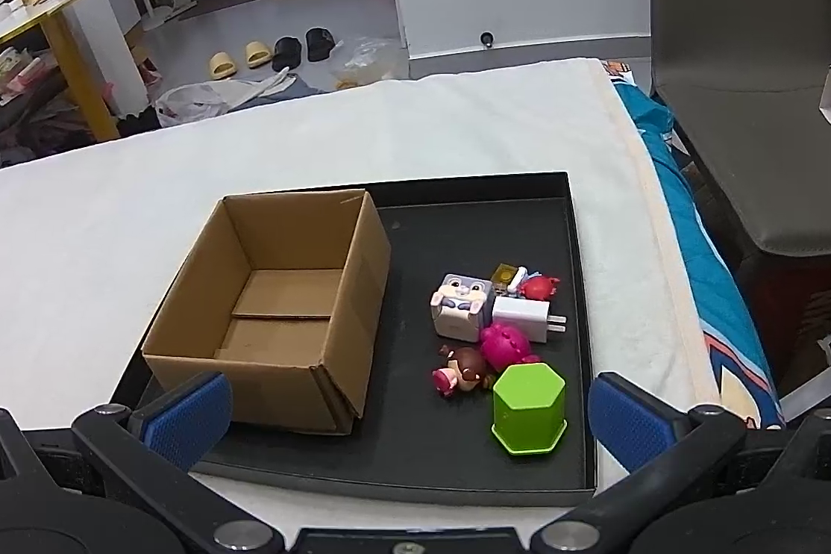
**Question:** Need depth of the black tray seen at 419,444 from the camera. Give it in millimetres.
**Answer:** 432 millimetres

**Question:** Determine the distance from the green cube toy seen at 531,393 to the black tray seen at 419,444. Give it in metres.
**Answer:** 0.106 metres

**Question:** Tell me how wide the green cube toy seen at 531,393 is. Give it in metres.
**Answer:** 0.053 metres

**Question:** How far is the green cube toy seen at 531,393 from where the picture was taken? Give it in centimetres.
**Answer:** 39.0 centimetres

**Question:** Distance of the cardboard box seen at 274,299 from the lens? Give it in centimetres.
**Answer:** 56.7 centimetres

